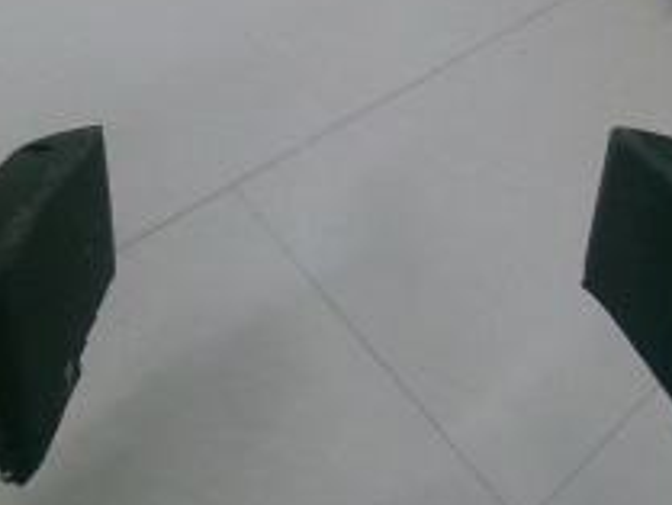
nearer of the spot at x=663, y=239 and the spot at x=580, y=394: The spot at x=663, y=239.
the spot at x=139, y=226 vs the spot at x=409, y=20 farther: The spot at x=409, y=20.
estimated depth of the spot at x=657, y=184: 9.5 cm.
the spot at x=583, y=442 or the spot at x=332, y=101 farther away: The spot at x=332, y=101.
